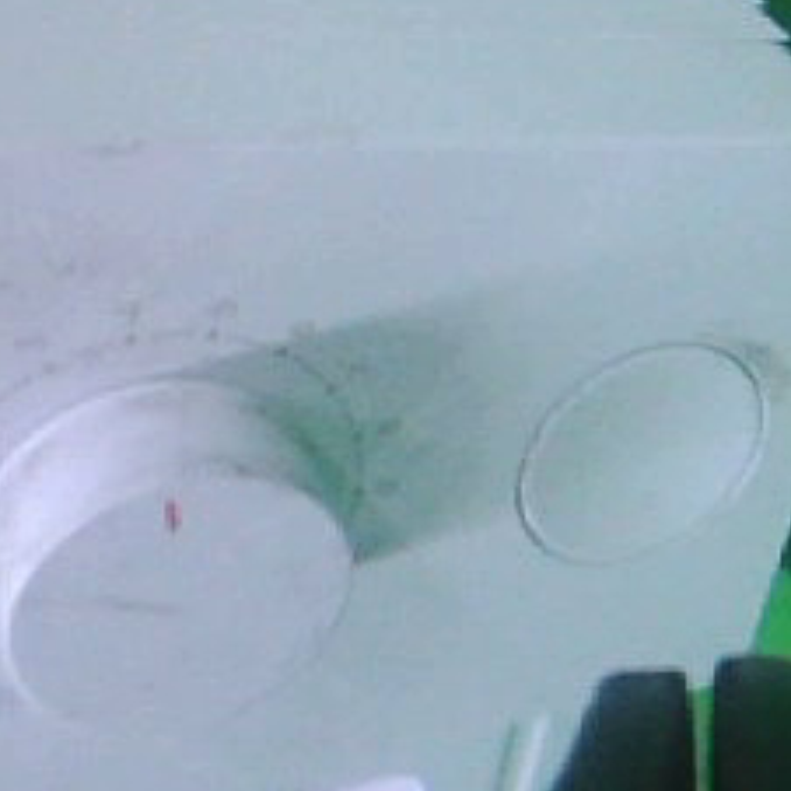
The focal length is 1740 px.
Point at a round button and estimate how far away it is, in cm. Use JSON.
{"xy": [652, 439], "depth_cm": 22.4}
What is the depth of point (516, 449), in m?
0.214
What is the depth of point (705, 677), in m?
0.259
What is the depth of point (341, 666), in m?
0.223
